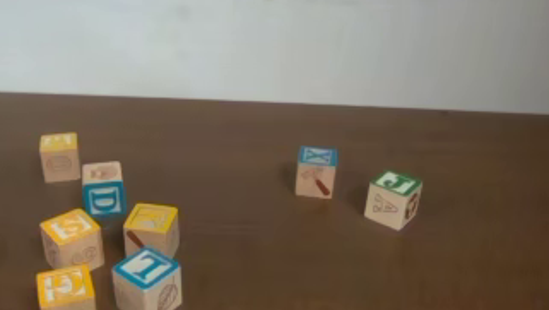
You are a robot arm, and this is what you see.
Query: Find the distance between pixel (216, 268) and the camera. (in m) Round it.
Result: Roughly 0.38 m.
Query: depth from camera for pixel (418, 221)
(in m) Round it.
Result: Roughly 0.44 m.
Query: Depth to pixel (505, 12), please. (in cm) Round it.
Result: Roughly 59 cm.
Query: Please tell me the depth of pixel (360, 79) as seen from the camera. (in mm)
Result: Roughly 618 mm.
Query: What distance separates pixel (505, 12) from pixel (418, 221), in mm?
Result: Roughly 270 mm.
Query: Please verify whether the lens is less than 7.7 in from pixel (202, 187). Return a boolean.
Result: False
